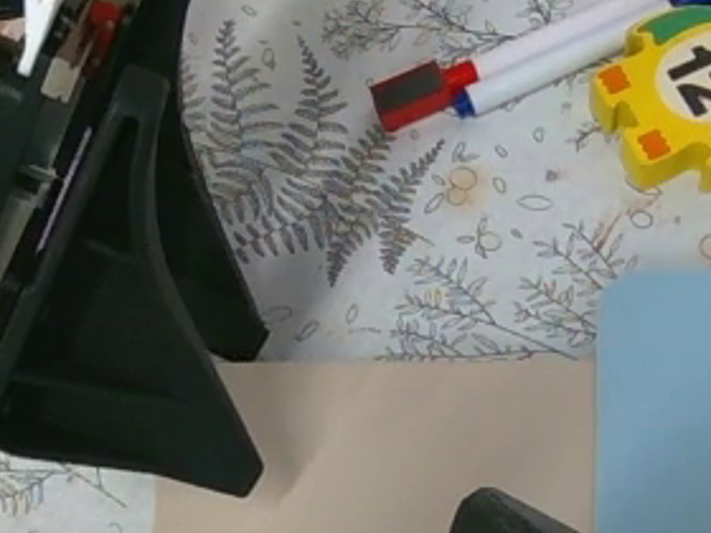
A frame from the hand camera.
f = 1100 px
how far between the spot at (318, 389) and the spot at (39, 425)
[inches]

4.0 in

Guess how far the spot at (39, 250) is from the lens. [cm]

24.1 cm

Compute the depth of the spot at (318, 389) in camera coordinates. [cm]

34.4 cm

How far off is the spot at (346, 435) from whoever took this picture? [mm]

338 mm

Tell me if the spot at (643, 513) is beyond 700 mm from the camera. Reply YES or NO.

NO

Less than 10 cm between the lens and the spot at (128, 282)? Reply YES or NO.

NO

